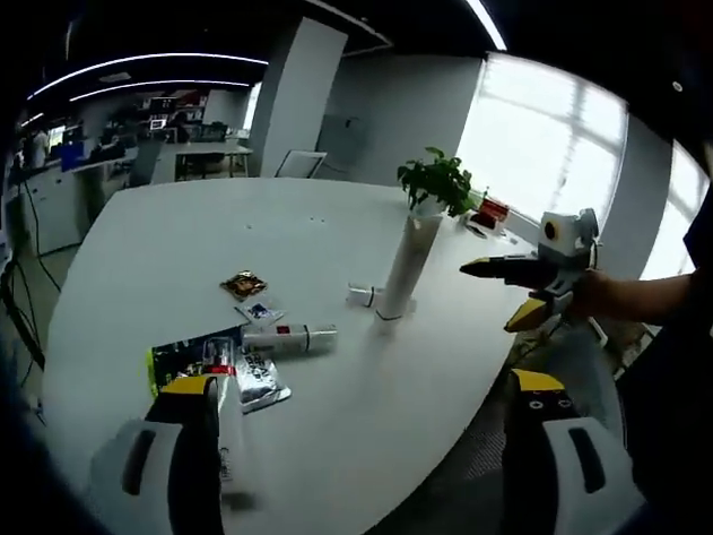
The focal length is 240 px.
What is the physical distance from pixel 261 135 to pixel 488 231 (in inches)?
103.96

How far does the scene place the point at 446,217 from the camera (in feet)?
4.155

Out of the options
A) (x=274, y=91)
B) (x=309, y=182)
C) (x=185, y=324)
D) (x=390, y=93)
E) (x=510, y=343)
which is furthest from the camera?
(x=390, y=93)

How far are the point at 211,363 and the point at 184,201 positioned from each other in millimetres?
663

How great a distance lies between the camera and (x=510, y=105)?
66.90 inches

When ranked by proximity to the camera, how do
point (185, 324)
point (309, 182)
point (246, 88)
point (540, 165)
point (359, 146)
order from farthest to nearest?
point (246, 88), point (359, 146), point (540, 165), point (309, 182), point (185, 324)

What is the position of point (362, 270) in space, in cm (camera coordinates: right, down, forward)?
(1.2, 0.7, 51.0)

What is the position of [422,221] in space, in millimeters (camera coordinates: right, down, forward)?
(78, -55, 274)

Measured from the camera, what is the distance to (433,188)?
3.199 feet

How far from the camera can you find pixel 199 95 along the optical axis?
3.921 meters

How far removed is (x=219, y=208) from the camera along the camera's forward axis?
61.9 centimetres

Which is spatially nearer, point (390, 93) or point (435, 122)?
point (435, 122)

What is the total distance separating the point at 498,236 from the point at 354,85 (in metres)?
3.220

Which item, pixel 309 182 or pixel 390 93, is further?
pixel 390 93

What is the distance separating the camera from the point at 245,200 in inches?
28.47

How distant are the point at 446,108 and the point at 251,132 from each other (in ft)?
8.080

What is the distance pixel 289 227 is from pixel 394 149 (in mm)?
2639

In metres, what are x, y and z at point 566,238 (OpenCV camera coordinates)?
(0.246, -0.035, 0.197)

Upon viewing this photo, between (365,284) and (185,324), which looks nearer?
(185,324)

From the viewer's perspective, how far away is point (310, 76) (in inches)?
85.62

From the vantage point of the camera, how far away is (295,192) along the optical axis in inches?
36.48

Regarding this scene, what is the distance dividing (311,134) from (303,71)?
875 mm

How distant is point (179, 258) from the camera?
37.3 centimetres
